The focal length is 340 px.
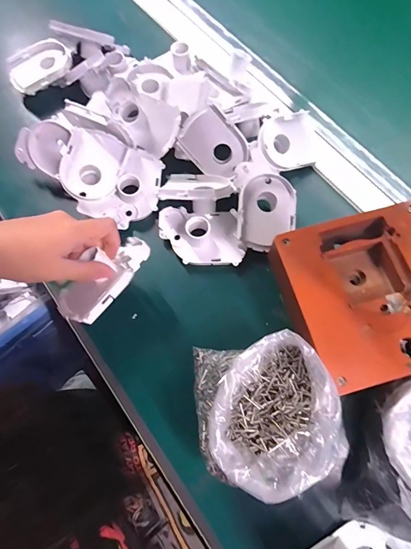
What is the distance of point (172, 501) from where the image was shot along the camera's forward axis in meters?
0.335

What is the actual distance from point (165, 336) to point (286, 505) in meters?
0.203

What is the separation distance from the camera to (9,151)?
0.450 metres

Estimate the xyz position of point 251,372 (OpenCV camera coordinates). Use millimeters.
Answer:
(39, 82, 283)

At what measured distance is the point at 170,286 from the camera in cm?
37.9

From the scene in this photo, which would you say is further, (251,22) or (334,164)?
(251,22)

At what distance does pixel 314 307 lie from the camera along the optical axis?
0.984ft

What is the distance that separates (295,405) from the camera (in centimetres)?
28.6

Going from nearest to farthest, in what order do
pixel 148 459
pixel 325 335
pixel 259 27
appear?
1. pixel 325 335
2. pixel 148 459
3. pixel 259 27

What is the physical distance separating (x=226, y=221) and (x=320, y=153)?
15.4 cm

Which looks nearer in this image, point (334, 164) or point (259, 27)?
point (334, 164)

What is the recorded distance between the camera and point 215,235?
388 millimetres

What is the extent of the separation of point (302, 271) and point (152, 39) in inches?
20.61

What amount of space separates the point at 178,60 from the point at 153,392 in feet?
1.433

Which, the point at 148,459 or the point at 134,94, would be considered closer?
the point at 148,459

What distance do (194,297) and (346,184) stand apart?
246mm

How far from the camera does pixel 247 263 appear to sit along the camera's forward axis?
381 mm

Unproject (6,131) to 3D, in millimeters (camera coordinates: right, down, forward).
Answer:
(-274, -196, 462)

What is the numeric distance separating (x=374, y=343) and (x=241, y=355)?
0.372 feet

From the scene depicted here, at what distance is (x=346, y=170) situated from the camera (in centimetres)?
42.9

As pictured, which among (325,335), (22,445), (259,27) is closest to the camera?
(22,445)

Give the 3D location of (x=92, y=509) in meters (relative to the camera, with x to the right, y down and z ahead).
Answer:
(-0.067, 0.138, 0.198)

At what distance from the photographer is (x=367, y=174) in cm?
42.8
